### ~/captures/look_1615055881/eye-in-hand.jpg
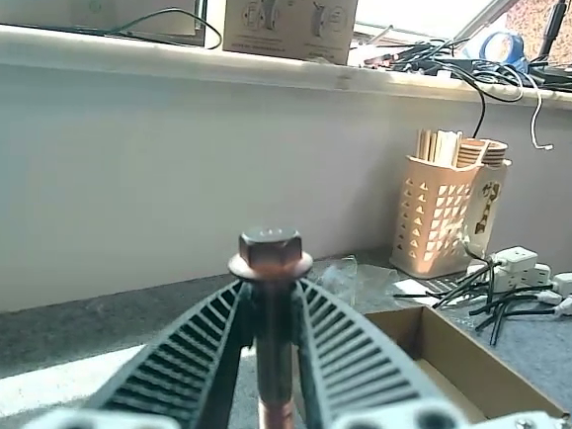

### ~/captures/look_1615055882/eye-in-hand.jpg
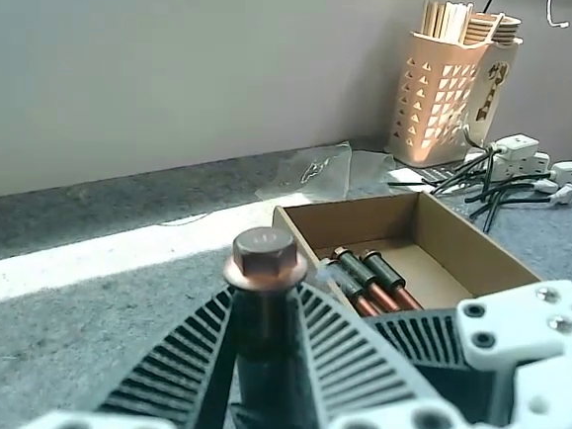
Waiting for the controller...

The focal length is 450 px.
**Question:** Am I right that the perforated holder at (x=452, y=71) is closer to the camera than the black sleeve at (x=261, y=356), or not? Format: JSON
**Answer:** {"value": false}

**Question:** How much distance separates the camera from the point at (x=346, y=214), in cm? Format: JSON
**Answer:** {"value_cm": 40.2}

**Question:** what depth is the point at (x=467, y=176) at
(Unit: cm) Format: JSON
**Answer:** {"value_cm": 59.6}

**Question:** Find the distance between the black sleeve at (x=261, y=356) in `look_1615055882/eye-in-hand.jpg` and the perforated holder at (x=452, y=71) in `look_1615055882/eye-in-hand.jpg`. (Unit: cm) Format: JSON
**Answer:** {"value_cm": 55.2}

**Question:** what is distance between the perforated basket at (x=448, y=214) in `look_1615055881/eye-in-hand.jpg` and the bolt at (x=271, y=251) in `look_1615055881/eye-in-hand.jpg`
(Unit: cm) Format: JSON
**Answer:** {"value_cm": 58.1}

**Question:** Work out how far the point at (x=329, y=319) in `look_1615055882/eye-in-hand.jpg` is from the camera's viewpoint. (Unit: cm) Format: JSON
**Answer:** {"value_cm": 10.1}

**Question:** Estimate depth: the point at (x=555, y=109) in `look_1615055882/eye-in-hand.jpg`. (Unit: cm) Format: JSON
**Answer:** {"value_cm": 98.6}

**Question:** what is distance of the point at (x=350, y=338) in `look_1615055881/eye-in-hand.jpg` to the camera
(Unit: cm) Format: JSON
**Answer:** {"value_cm": 9.4}

